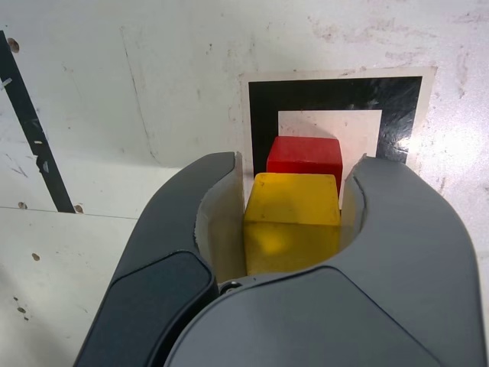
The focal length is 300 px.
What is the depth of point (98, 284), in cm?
31.7
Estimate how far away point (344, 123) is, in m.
0.183
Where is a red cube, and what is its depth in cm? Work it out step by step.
Location: (305, 155)
Opposite edges: (272, 145), (342, 168)
Apparent size = √((342 - 272)² + (168 - 145)²) = 74 px
Physical size ≈ 4.4 cm
Distance = focal length · physical size / apparent size = 300 · 4.4 / 74 = 17.8 cm
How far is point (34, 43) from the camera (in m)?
0.205
